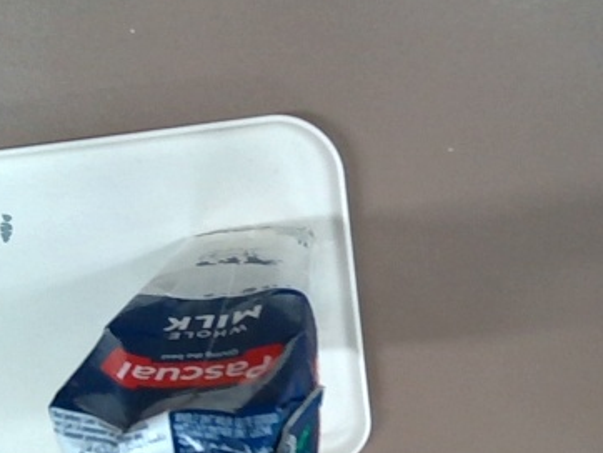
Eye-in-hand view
Query: Find out if the spot at pixel (x=159, y=448) is farther than 7 centimetres from the camera
True or false?
Result: true
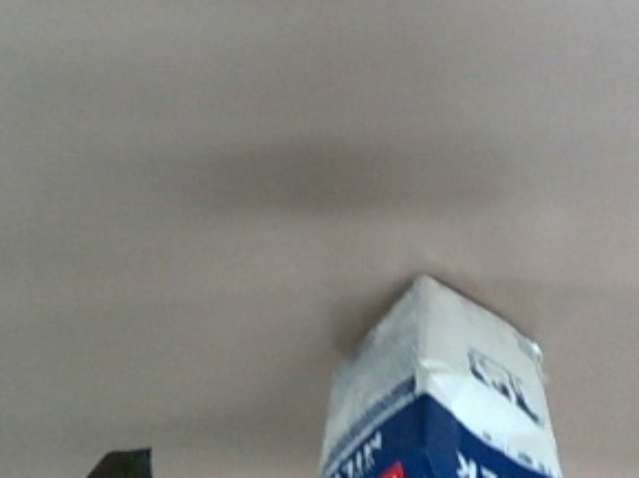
Query: Find out if the spot at pixel (x=159, y=302) is farther than 20 centimetres from the camera
True or false?
Result: true
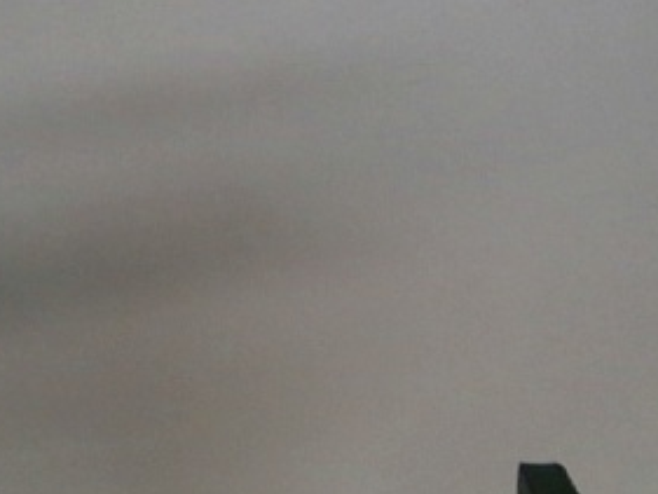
Query: Find out if the spot at pixel (x=448, y=195) is farther than 80 centimetres from the camera
True or false?
Result: false
